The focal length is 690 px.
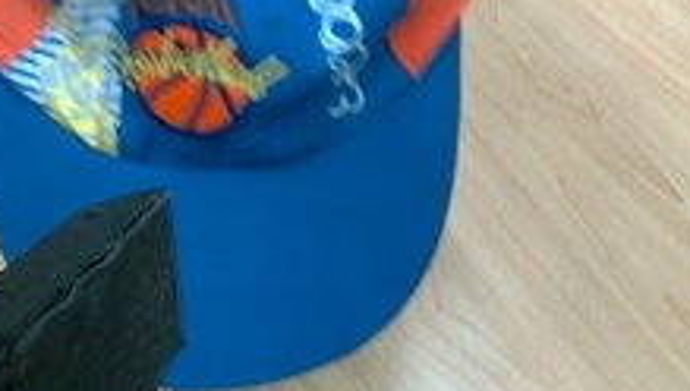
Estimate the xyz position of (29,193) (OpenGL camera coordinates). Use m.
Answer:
(-0.093, 0.001, -0.215)

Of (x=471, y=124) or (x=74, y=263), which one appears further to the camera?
(x=471, y=124)

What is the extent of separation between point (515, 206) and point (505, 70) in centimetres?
10.0

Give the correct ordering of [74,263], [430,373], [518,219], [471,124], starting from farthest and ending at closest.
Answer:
1. [471,124]
2. [518,219]
3. [430,373]
4. [74,263]

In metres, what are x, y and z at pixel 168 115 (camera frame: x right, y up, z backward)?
(-0.046, 0.021, -0.185)

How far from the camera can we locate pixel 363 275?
0.728ft

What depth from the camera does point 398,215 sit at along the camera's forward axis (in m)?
0.224

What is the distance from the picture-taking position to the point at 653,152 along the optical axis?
406 millimetres

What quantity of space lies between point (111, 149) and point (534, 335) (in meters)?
0.240

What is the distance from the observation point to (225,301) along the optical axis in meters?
0.209

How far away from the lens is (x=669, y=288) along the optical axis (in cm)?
36.4

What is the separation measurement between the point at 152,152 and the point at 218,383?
0.072 m

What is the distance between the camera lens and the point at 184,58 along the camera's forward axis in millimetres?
175

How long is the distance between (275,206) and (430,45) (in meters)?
0.069

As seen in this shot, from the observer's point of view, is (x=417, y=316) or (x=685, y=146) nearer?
(x=417, y=316)

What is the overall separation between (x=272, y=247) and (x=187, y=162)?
0.035 metres

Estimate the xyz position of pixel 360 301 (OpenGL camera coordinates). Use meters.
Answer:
(0.006, -0.034, -0.223)

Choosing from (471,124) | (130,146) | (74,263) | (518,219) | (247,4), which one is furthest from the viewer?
(471,124)

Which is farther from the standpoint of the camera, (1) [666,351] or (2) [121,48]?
(1) [666,351]

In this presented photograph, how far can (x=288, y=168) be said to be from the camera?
0.205 meters

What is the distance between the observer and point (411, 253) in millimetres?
231

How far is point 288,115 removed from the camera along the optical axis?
190 millimetres

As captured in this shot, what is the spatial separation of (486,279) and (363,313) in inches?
6.35
